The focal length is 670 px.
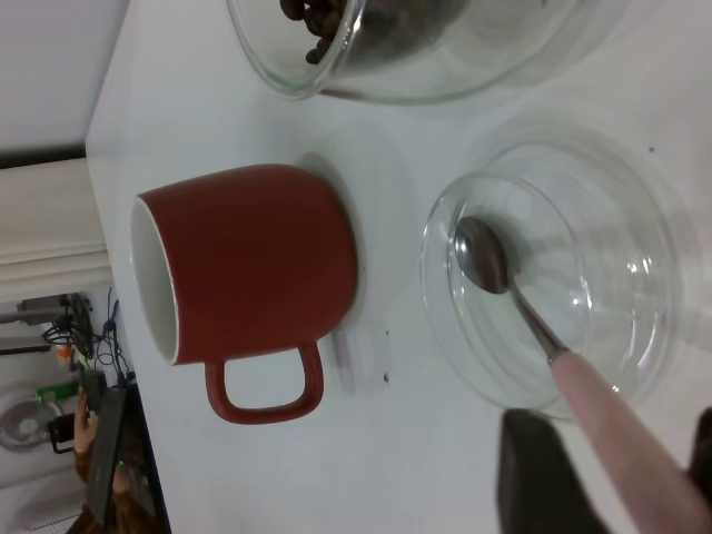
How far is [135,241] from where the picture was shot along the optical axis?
1.095 feet

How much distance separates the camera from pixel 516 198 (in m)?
0.224

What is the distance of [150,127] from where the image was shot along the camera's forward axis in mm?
604

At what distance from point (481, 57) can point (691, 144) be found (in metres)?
0.080

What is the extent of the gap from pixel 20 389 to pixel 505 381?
111.33 inches

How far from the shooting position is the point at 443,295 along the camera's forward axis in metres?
0.270

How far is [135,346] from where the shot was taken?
0.881 metres

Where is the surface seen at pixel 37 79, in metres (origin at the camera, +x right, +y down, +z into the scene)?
(-0.327, -0.203, 0.715)

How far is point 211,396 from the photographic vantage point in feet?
1.038

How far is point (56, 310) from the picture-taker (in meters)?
2.117

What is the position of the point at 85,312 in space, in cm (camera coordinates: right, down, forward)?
(-71.6, 10.5, 184.1)

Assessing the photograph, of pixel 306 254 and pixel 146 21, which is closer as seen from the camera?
pixel 306 254

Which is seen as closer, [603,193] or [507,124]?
[603,193]

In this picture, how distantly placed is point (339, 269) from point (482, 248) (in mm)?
93

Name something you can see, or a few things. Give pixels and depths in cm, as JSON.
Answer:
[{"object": "lid", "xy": [622, 223], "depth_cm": 19.1}]

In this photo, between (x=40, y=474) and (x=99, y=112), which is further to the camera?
(x=40, y=474)

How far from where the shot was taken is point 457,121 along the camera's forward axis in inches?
9.55

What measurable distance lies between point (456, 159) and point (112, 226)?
0.697 metres
